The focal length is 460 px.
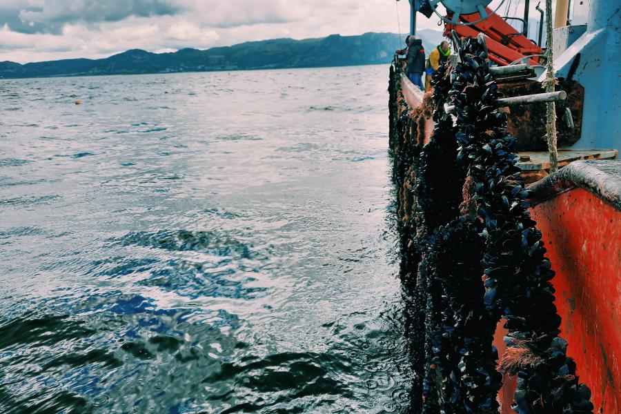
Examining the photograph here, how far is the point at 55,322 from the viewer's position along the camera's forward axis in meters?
5.51

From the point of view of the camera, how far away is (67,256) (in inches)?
298

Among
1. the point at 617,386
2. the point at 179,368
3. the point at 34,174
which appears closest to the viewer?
the point at 617,386

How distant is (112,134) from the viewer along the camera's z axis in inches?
978

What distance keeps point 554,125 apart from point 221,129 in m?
24.6

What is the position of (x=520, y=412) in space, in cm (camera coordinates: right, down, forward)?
(67, 65, 146)

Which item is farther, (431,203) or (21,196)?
(21,196)

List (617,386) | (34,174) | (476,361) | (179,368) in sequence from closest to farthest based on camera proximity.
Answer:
(617,386) < (476,361) < (179,368) < (34,174)

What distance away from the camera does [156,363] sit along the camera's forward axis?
186 inches

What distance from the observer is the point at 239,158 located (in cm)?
1662

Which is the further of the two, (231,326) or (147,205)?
(147,205)

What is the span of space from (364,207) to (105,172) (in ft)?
29.7

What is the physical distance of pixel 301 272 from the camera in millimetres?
6684

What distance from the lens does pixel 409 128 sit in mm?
6531

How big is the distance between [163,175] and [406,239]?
10033 mm

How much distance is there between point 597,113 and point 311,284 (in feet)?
12.7

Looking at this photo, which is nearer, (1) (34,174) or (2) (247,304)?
(2) (247,304)

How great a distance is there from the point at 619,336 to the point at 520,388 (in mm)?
359

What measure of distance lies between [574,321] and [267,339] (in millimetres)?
3817

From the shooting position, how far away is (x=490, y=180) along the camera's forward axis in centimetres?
188

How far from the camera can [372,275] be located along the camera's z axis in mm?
6492

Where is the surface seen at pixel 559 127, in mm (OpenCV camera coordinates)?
(2242, -712, 4152)

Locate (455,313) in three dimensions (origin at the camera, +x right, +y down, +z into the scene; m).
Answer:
(0.71, 0.52, 2.27)
